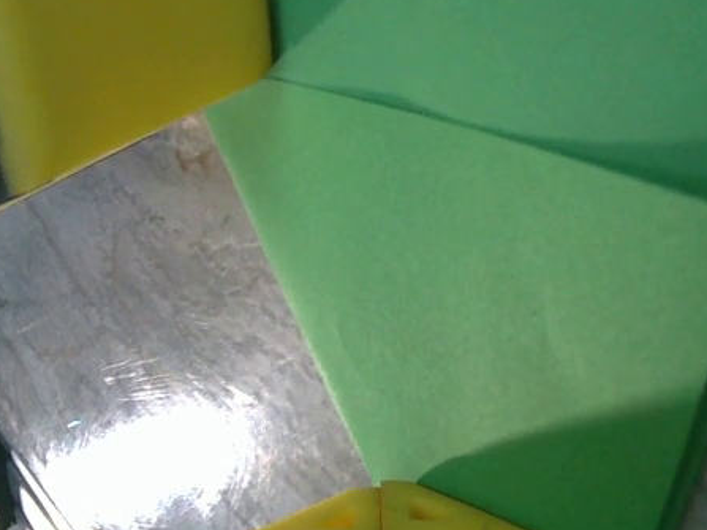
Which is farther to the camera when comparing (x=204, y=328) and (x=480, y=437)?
(x=204, y=328)

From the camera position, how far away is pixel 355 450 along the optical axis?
0.101 meters

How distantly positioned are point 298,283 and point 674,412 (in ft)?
0.192

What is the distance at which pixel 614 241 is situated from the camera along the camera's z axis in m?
0.061

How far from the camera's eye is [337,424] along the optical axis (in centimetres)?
10.3

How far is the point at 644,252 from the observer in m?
0.059

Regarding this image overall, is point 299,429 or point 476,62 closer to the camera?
point 476,62

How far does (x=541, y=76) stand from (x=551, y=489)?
47 millimetres

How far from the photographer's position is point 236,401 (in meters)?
0.125

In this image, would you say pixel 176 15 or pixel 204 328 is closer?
pixel 176 15

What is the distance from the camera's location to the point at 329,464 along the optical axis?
0.107 m

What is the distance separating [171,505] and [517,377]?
0.123 meters

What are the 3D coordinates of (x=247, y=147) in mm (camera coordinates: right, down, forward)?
(-17, -19, 102)

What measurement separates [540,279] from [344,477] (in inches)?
2.19

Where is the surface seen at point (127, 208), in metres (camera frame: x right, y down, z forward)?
(-0.051, -0.013, 0.141)

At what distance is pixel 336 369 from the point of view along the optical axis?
97 mm

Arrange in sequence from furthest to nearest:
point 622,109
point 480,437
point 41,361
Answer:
1. point 41,361
2. point 480,437
3. point 622,109

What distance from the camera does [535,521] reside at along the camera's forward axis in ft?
0.243

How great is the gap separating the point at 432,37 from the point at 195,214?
0.064 m

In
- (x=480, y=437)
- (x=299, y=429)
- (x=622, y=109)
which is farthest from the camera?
(x=299, y=429)

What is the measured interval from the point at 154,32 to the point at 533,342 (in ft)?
0.195

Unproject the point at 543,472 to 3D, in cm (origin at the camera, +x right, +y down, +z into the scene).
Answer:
(2.3, 2.5, 7.2)

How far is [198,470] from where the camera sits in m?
0.146
